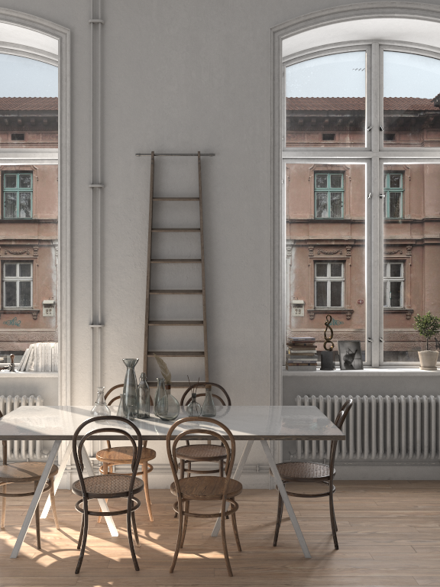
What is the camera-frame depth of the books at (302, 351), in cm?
599.5
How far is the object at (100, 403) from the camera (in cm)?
443.2
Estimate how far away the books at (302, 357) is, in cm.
599.4
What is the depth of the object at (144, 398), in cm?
456.0
